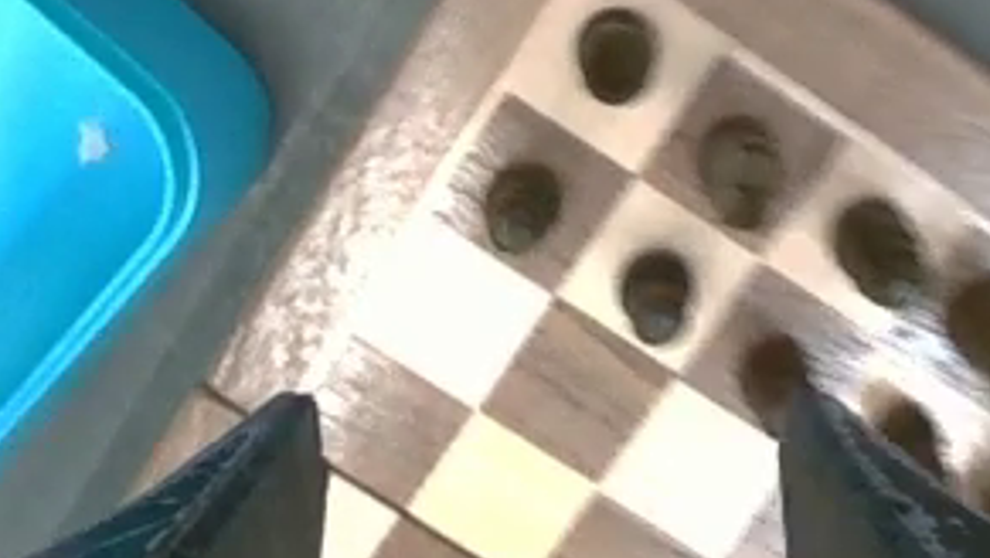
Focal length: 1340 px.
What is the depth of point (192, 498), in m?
0.108
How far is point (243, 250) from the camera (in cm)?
30.0
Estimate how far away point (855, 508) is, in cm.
11.2
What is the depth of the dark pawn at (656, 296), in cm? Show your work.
Physical size ≈ 1.9 cm
Endpoints: (656, 250), (656, 345)
Apparent size = 345 - 250 = 95 px
Depth = focal length · physical size / apparent size = 1340 · 1.9 / 95 = 26.8 cm
